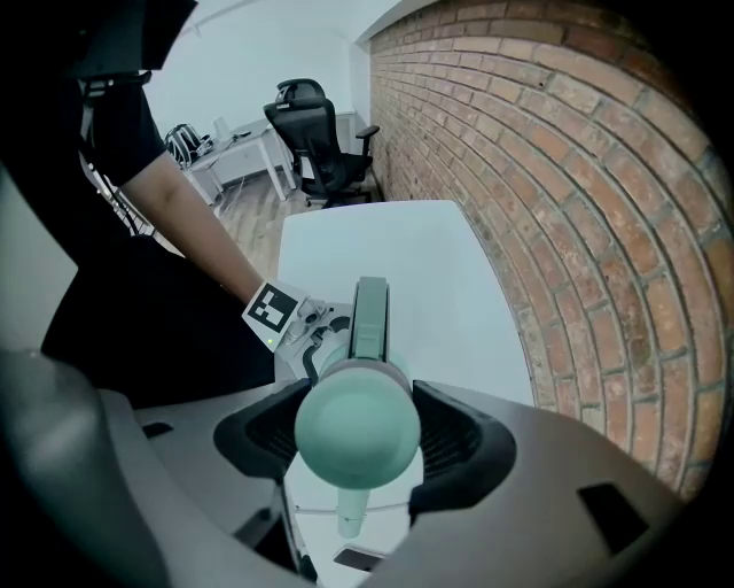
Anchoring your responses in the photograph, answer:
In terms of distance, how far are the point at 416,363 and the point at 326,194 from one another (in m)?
1.27

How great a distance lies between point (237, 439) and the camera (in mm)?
39

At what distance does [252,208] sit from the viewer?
5.462 feet

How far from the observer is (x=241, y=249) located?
143.5 centimetres

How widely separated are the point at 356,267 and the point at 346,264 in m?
0.03

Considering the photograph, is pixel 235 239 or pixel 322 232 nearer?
pixel 322 232

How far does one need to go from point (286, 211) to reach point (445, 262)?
1.73m

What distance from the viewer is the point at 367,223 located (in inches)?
19.42

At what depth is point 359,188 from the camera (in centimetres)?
144.1

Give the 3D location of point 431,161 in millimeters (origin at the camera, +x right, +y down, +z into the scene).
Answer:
(304, -595, 609)

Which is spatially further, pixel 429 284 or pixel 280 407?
pixel 429 284

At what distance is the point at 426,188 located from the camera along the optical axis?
2.383 ft

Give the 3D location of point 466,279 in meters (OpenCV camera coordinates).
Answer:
(0.274, -0.049, 0.415)

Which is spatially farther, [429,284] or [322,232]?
[322,232]

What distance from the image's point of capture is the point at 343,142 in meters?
1.47

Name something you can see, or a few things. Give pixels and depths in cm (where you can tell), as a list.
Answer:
- lever (371, 312)
- black office chair (317, 138): 79.4 cm

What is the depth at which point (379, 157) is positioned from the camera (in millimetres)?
1404

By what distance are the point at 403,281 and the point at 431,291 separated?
0.07 metres
